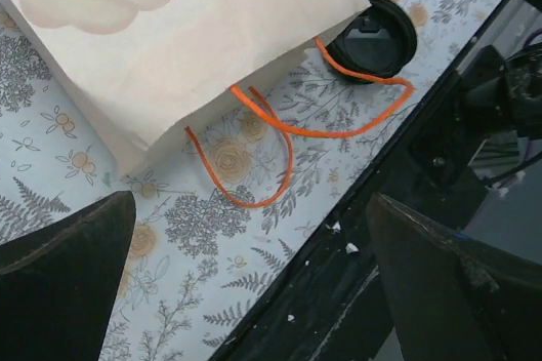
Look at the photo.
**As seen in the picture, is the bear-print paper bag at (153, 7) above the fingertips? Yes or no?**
Yes.

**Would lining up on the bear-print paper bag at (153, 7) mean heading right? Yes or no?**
no

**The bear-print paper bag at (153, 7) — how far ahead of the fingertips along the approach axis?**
Ignoring sideways offset, the bear-print paper bag at (153, 7) is ahead of the fingertips along the approach axis by 13.7 cm.

